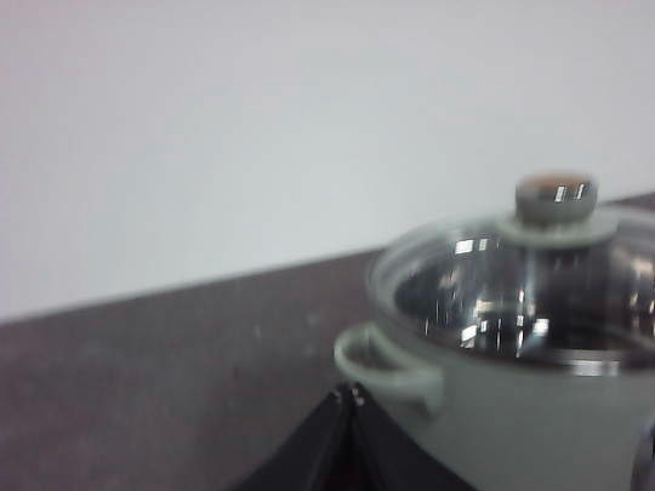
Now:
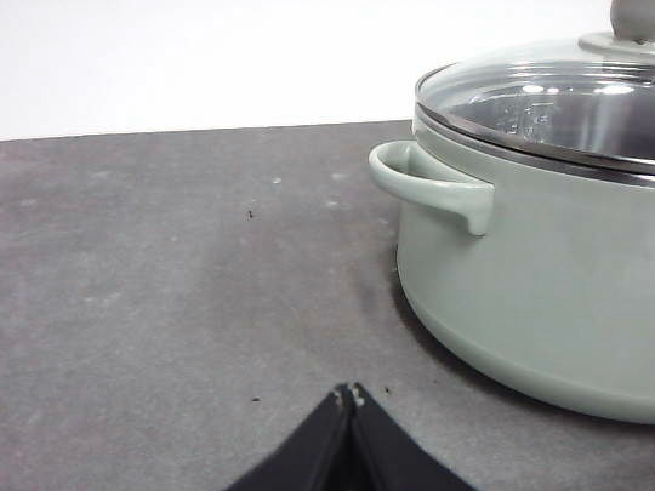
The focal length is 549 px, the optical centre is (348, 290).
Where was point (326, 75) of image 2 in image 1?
[294, 223]
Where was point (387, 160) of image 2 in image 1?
[350, 351]
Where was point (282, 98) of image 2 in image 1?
[255, 248]
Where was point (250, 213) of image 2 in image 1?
[235, 372]
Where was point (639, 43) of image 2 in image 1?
[544, 226]
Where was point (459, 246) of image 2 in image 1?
[421, 421]
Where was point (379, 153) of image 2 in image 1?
[342, 347]
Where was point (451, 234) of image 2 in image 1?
[414, 409]
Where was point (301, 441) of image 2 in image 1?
on the gripper
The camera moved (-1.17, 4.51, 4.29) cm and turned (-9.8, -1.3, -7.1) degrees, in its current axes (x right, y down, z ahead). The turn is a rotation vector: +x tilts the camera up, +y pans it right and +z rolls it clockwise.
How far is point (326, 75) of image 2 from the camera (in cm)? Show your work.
Match in image 1: (294, 223)
Lens distortion: small
With the camera's turn undone = (294, 223) rotated by (9.8, 1.3, 7.1) degrees = (320, 119)
Shift in y = 119 - 75 = 44 px
Pixels from centre = 119 - 290 = -171 px
Depth = (focal length × move down - pixels from centre × move ahead) / shift = (549 × 4.51 - (-171) × 4.29) / 44 = (2475.99 - (-733.59)) / 44 = 3209.58 / 44 = 72.9 cm
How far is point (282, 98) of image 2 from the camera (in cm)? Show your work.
Match in image 1: (255, 248)
Lens distortion: small
With the camera's turn undone = (255, 248) rotated by (9.8, 1.3, 7.1) degrees = (277, 141)
Shift in y = 141 - 98 = 43 px
Pixels from centre = 141 - 290 = -149 px
Depth = (focal length × move down - pixels from centre × move ahead) / shift = (549 × 4.51 - (-149) × 4.29) / 43 = (2475.99 - (-639.21)) / 43 = 3115.2 / 43 = 72.4 cm
